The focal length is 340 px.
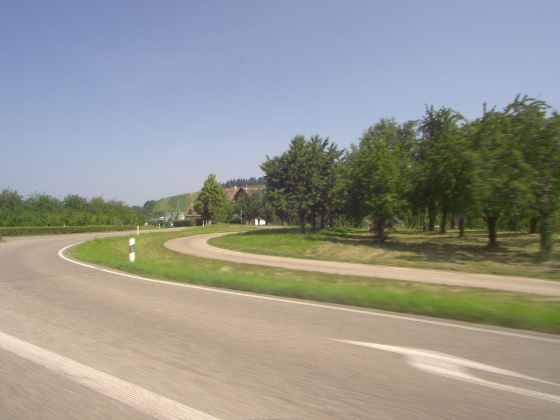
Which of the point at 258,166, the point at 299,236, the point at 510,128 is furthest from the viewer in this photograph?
the point at 258,166

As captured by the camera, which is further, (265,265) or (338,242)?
(338,242)

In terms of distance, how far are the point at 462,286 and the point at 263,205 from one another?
232 feet

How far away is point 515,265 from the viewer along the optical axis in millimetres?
13900

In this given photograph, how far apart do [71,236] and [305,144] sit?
21884 mm

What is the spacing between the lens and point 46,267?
10.6m

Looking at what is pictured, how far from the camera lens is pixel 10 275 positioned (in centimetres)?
906

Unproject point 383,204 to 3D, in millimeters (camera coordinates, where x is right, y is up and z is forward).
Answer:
(6446, 336, 21592)

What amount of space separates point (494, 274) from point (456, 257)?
5025 mm

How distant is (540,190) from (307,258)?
9997mm

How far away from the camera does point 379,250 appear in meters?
19.3

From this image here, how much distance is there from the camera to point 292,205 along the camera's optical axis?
89.8 ft

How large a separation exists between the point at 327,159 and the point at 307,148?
1950 mm

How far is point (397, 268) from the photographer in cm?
1303

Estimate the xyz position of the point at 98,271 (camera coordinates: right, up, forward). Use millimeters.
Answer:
(-5386, -1761, 10063)

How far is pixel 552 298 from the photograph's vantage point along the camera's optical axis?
8.03 m

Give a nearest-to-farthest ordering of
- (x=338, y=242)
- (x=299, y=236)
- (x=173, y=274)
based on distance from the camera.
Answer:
(x=173, y=274) < (x=338, y=242) < (x=299, y=236)

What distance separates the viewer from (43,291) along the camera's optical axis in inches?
281

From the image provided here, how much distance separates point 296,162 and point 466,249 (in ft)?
44.4

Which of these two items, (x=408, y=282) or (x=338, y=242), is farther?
(x=338, y=242)

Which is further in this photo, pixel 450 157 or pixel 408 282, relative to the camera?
pixel 450 157

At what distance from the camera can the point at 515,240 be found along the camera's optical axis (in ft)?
91.3

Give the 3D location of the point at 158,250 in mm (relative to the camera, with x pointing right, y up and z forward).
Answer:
(-6714, -2154, 18729)
